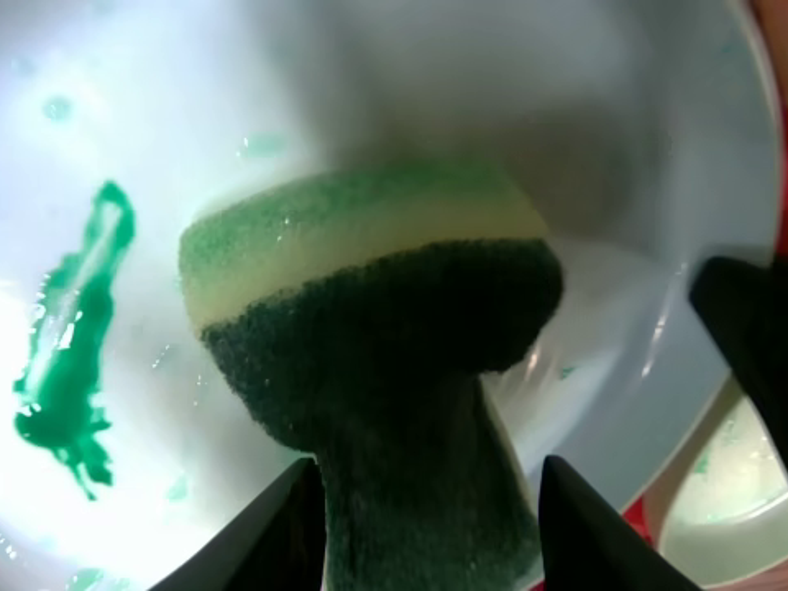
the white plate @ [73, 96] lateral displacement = left by 5 centimeters
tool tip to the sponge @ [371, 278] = 5 centimeters
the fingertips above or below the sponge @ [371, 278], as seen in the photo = below
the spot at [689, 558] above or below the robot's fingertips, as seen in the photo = below
